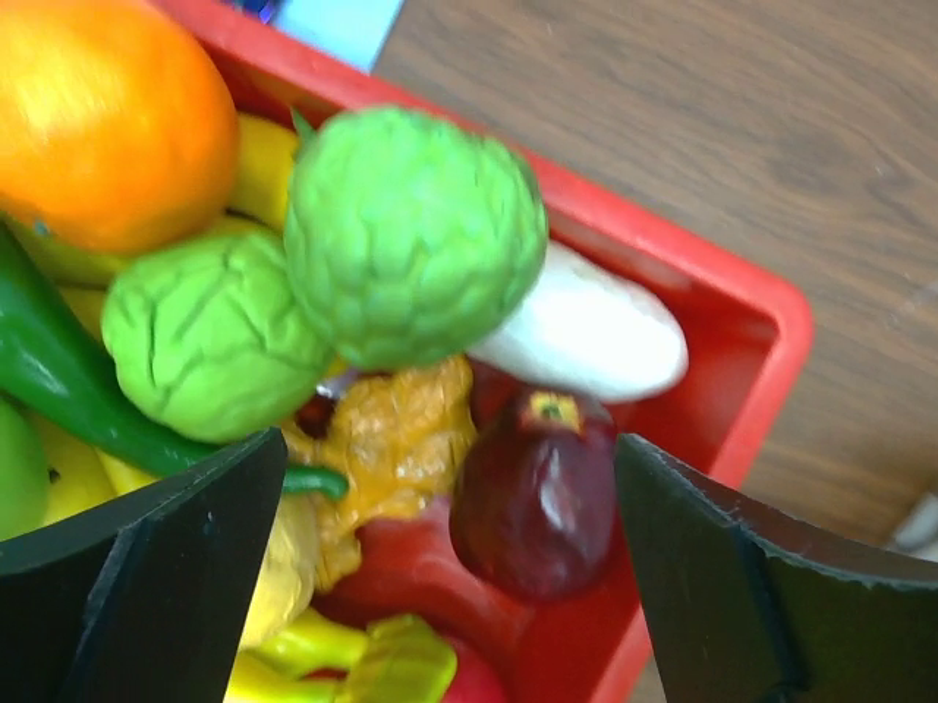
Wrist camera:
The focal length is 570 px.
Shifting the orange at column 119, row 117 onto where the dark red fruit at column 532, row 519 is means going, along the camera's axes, 4.4 in right, 4.7 in down and 2.2 in forward.
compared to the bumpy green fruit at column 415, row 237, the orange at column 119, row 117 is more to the left in this shot.
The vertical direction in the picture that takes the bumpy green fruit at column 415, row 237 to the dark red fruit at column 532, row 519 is down.
